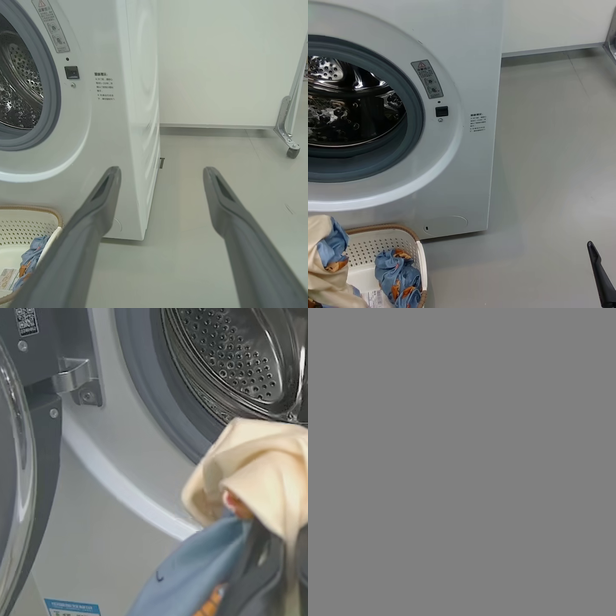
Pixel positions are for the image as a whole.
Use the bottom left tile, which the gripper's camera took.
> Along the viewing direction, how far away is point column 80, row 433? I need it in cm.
It's roughly 41.9 cm from the lens.
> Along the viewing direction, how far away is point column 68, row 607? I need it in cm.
It's roughly 53.4 cm from the lens.
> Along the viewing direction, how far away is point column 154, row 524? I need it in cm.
It's roughly 42.9 cm from the lens.
